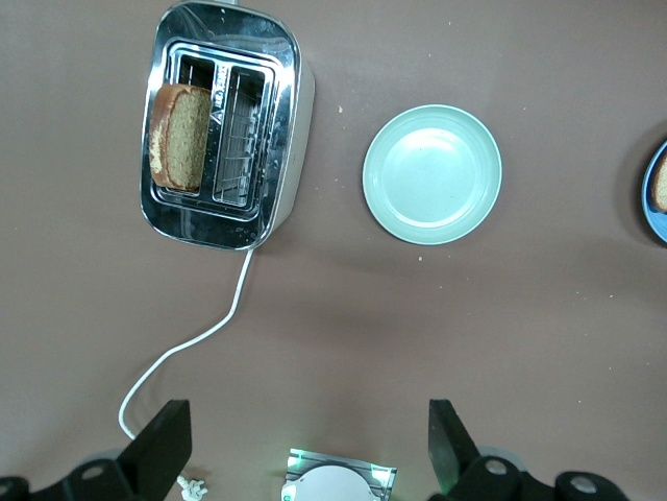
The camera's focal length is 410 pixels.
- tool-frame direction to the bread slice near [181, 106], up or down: up
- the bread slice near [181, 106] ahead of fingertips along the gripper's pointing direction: 24 centimetres
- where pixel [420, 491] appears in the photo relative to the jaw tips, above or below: below
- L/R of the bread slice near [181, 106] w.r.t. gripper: left
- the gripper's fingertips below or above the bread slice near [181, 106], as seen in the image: below
